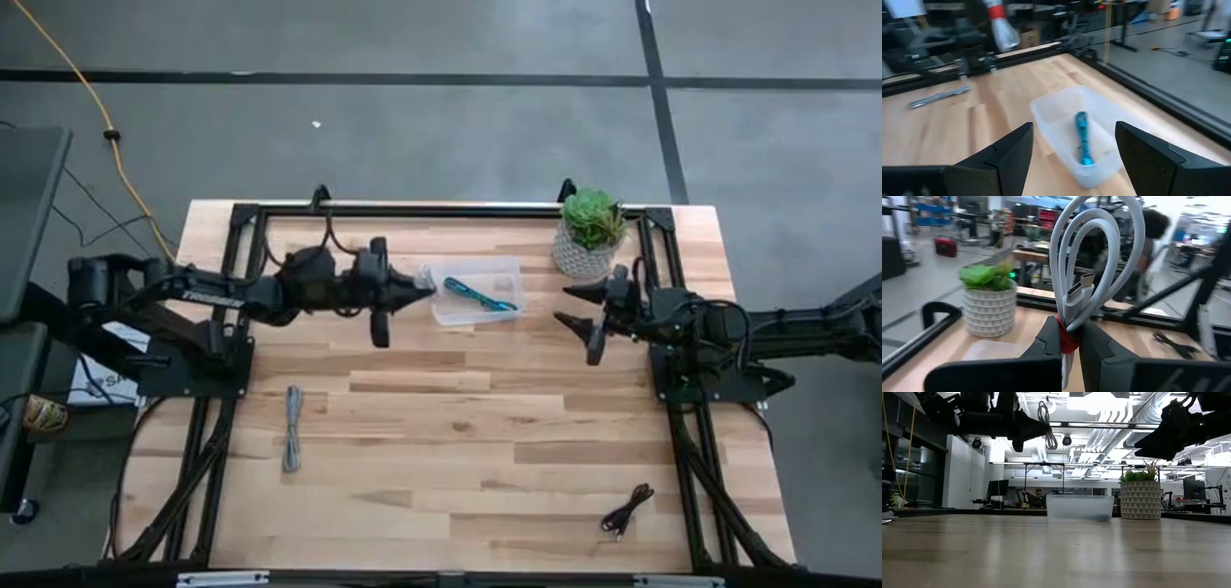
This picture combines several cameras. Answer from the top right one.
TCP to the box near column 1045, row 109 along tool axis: 0.246 metres
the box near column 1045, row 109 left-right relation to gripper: left
